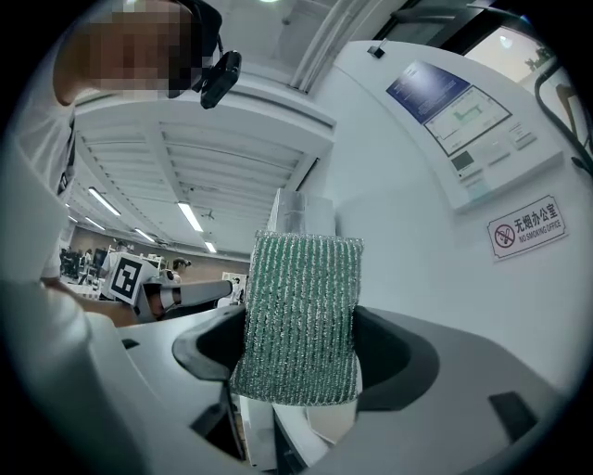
Give the pixel coordinates of the scrubber. Not visible? Then just say "not visible".
Answer: <298, 316>
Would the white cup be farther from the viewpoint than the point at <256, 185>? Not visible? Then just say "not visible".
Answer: not visible
What depth would a depth sensor at the camera report for the point at <232, 330>?
Answer: 6.6cm.
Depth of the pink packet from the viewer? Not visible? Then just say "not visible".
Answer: not visible
